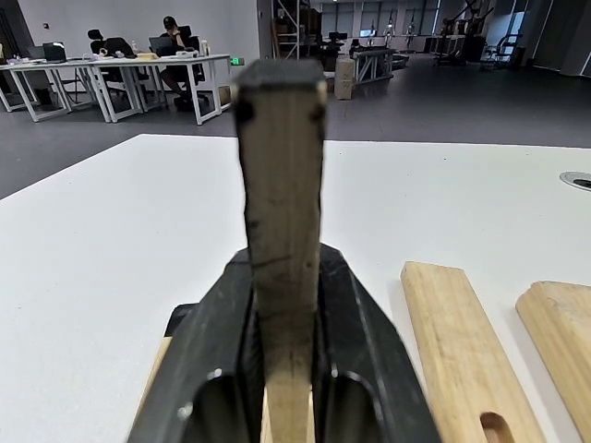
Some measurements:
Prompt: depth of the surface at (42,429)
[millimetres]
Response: 148 mm

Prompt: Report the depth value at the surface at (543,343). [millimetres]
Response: 166 mm

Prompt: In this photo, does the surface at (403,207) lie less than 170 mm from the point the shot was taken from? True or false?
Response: False

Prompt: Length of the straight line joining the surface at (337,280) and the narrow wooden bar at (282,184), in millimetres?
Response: 27 mm

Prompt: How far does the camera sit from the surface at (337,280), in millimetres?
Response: 69 mm

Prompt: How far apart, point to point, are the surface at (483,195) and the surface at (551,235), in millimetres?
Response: 85 mm

